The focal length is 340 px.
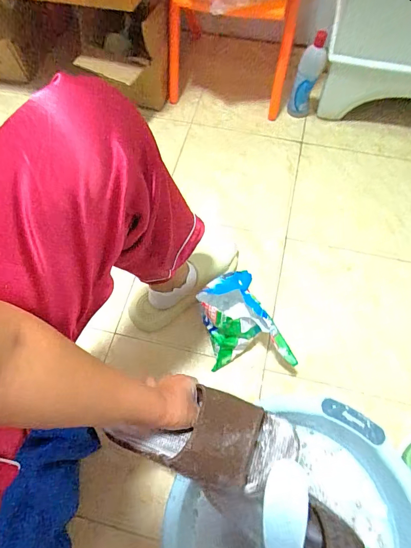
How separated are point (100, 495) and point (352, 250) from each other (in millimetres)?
712

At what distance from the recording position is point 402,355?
692 mm

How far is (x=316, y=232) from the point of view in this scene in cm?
82.2

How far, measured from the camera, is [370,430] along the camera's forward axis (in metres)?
0.500

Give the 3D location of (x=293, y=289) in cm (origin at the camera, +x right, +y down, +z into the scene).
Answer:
(19.7, 3.4, 77.1)

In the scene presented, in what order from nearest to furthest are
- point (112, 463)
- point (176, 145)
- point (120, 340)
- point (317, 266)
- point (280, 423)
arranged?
point (280, 423) → point (112, 463) → point (120, 340) → point (317, 266) → point (176, 145)

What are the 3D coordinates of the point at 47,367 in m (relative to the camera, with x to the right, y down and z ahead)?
(-0.129, 0.077, 0.283)

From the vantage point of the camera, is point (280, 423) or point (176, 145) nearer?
point (280, 423)

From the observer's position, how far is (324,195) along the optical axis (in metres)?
0.862

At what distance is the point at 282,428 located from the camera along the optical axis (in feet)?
1.565

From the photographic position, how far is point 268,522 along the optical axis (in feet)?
1.254

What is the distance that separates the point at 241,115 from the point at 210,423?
2.771 ft

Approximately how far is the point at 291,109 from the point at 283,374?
70.7 cm

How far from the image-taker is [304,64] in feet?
2.714

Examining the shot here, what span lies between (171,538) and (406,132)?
101.8cm

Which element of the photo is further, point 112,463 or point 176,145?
point 176,145

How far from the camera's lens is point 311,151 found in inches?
36.43

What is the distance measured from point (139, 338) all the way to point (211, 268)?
21.2cm

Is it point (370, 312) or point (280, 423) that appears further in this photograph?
point (370, 312)

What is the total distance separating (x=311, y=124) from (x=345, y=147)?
0.385 feet

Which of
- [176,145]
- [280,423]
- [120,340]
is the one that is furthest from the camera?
[176,145]

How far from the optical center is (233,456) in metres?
0.430

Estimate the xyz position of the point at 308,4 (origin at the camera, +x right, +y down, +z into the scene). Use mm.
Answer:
(266, -695, 889)
